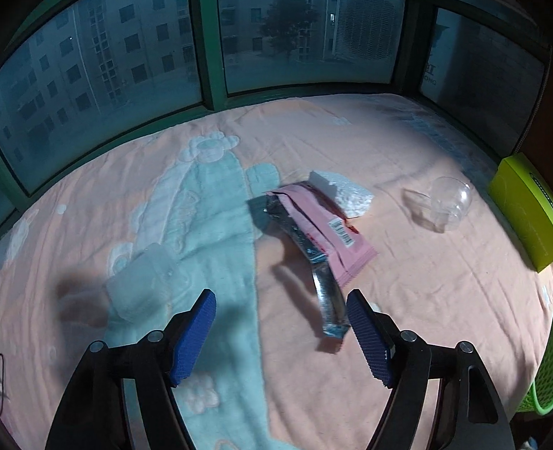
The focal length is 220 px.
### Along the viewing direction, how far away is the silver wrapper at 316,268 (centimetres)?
17.5 cm

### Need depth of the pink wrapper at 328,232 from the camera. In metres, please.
0.204 m

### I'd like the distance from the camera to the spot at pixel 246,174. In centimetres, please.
29.4 cm

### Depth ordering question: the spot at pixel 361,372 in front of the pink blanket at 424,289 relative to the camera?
yep

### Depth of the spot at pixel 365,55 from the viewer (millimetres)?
472 mm

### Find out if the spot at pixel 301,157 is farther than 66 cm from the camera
nope

